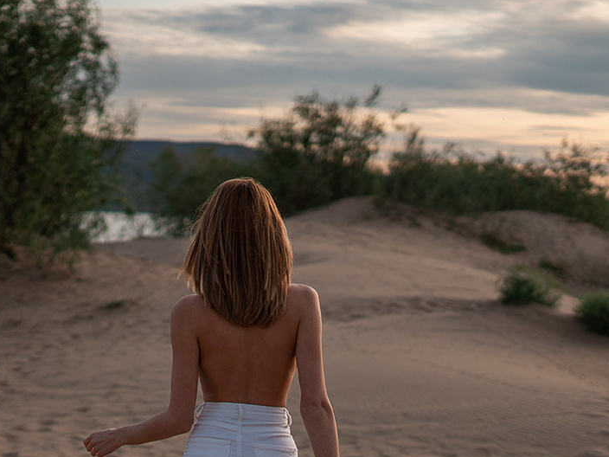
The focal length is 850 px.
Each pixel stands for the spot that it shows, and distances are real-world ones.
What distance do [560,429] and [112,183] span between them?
35.7ft

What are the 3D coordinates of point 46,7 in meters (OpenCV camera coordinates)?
(-4.67, -3.94, 15.52)

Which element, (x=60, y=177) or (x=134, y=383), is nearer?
(x=134, y=383)

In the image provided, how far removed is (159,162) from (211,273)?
86.5ft

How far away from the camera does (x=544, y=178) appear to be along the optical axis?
1126 inches

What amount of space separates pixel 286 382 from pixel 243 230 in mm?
502

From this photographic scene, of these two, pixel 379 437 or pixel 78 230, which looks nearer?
pixel 379 437

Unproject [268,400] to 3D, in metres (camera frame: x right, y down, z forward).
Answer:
(-0.11, 0.54, 2.62)

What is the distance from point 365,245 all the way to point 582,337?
788cm

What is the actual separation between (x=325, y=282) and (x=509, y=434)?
728cm

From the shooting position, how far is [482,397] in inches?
352

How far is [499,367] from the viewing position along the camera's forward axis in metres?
10.4

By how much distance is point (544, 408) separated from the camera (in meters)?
8.60

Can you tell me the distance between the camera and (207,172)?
2760cm

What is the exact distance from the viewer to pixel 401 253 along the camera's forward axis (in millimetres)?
19456

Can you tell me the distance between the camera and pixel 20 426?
823 cm

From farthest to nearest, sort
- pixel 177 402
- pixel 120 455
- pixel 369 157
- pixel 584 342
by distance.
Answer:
pixel 369 157
pixel 584 342
pixel 120 455
pixel 177 402

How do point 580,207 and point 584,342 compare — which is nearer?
point 584,342

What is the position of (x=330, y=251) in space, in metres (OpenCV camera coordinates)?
(0.52, 0.51, 18.15)

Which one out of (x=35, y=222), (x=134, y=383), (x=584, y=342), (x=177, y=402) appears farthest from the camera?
(x=35, y=222)

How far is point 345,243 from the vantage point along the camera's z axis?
64.7 ft

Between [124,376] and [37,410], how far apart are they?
1.41 meters

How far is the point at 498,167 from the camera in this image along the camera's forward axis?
28.6 m
